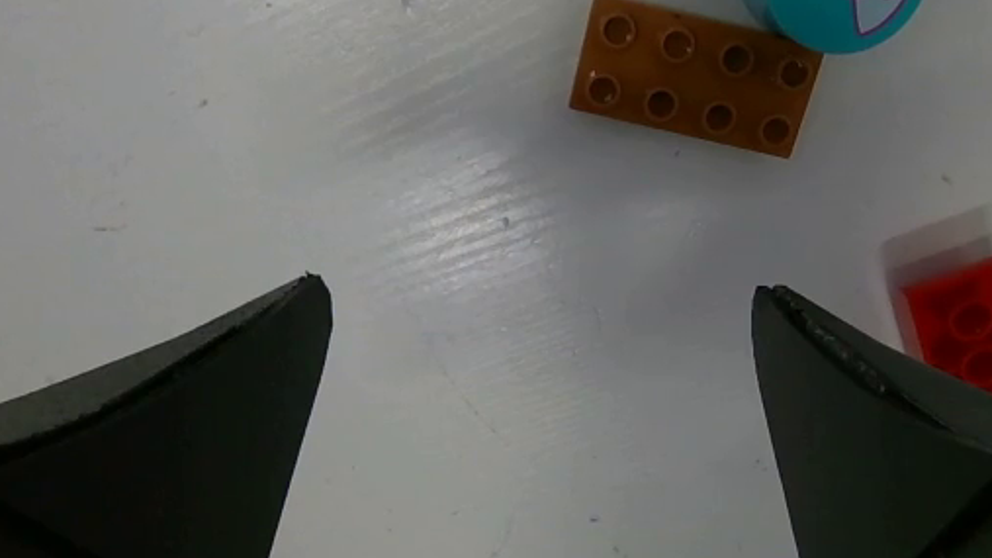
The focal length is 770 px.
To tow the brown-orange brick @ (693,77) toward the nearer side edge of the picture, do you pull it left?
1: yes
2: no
2: no
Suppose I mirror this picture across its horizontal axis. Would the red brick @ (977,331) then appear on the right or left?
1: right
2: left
1: right
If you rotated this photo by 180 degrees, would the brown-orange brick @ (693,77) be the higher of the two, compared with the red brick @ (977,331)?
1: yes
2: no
2: no
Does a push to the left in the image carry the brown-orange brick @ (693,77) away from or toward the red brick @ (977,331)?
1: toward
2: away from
2: away from
